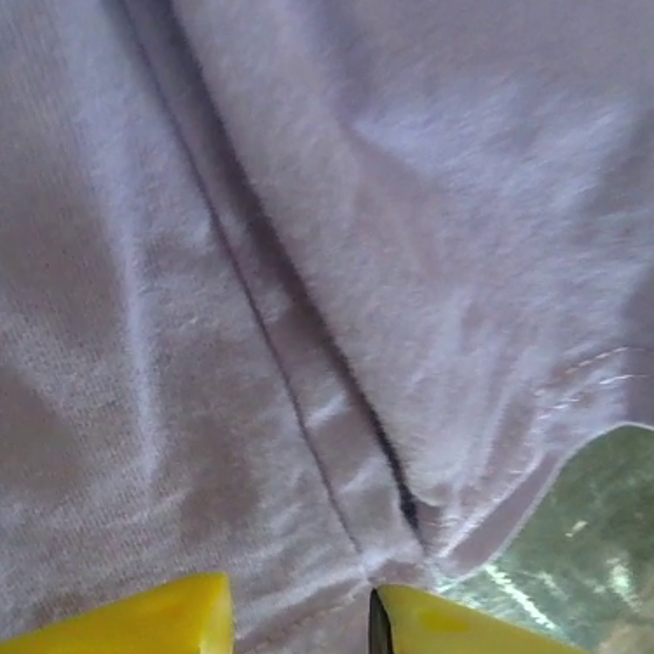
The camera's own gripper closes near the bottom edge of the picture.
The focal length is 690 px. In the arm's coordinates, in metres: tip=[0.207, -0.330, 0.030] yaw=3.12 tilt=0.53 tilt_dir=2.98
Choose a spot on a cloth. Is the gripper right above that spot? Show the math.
Cloth: pixel (163, 264)
Spot straight below the gripper: (243, 543)
Offset right in the picture ~ -0.008 m
Offset up in the picture ~ 0.048 m
Picture right, in the arm's axes = (cos(yaw), sin(yaw)) = (cos(3.12), sin(3.12)) = (-1.000, 0.022)
Picture up, in the arm's axes = (-sin(yaw), cos(yaw)) = (-0.022, -1.000)
Move = offset right * picture right + offset up * picture up = -0.008 * (-1.000, 0.022) + 0.048 * (-0.022, -1.000) = (0.007, -0.048) m
Target = tip + move = (0.207, -0.330) + (0.007, -0.048) = (0.214, -0.378) m
Length of the move = sqrt(0.007**2 + (-0.048)**2) = 0.049 m
Lined up (within 0.02 m)? 0.049 >= 0.02, so no
